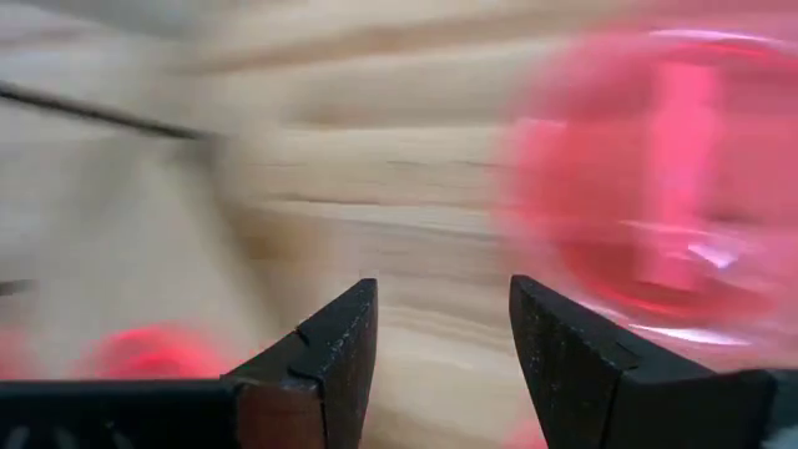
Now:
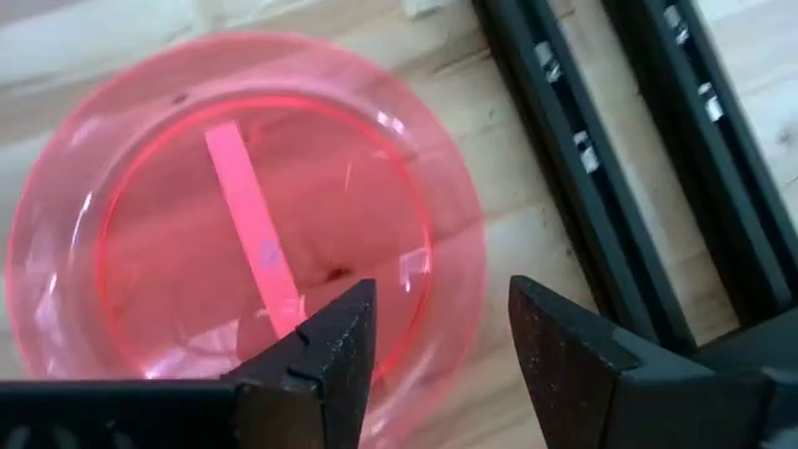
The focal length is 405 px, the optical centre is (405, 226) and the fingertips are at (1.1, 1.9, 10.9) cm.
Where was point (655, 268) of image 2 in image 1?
out of view
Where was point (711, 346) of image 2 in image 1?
out of view
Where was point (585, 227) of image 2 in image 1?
out of view
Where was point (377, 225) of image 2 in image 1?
out of view
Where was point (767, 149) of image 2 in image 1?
out of view
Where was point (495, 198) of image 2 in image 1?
out of view
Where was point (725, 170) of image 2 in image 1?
out of view
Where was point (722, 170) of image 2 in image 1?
out of view
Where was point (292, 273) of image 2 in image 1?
[695, 204]
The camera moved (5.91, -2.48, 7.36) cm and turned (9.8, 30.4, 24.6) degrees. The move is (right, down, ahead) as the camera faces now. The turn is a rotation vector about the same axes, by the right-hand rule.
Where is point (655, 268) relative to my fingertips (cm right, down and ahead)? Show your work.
Match in image 1: out of view, so can't triangulate
Estimated depth ≈ 14.6 cm
Right of the camera = (x − centre x) × depth ÷ focal length = (655 − 405) × 14.6 ÷ 405 = 9.0 cm
Down from the camera = (y − centre y) × depth ÷ focal length = (268 − 226) × 14.6 ÷ 405 = 1.5 cm
From the fingertips = (right, down, depth) − fingertips = (9.0, 1.5, 14.6) − (1.1, 1.9, 10.9) = (7.9, -0.4, 3.7) cm
Between the fingers? no
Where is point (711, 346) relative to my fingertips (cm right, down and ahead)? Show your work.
Match in image 1: out of view, so can't triangulate
Estimated depth ≈ 14.3 cm
Right of the camera = (x − centre x) × depth ÷ focal length = (711 − 405) × 14.3 ÷ 405 = 10.8 cm
Down from the camera = (y − centre y) × depth ÷ focal length = (346 − 226) × 14.3 ÷ 405 = 4.2 cm
From the fingertips = (right, down, depth) − fingertips = (10.8, 4.2, 14.3) − (1.1, 1.9, 10.9) = (9.7, 2.3, 3.4) cm
Between the fingers? no
